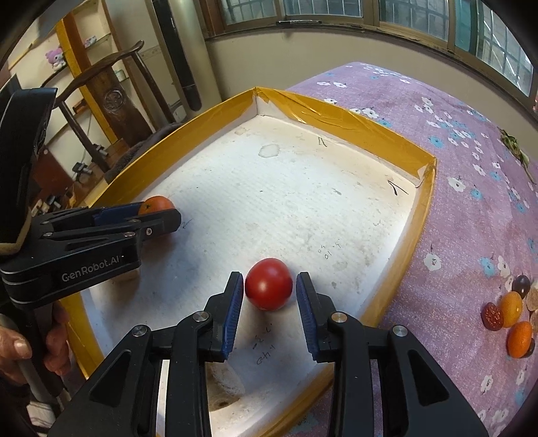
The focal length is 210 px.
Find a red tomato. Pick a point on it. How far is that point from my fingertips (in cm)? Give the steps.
Where the fingertips would meet: pixel (268, 281), depth ~ 12.9 cm
Red tomato: pixel (269, 284), depth ~ 10.7 cm
Forward = object depth - fingertip depth = 10.7 - 12.9 = -2.2 cm
Right of the fingertips ~ 0.0 cm
Down from the fingertips ~ -0.5 cm
Total distance = sqrt(forward**2 + right**2 + down**2) = sqrt((-2.2)**2 + 0.0**2 + (-0.5)**2) = 2.3 cm
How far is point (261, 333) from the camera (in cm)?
12.0
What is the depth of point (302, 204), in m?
0.169
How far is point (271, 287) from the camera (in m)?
0.106
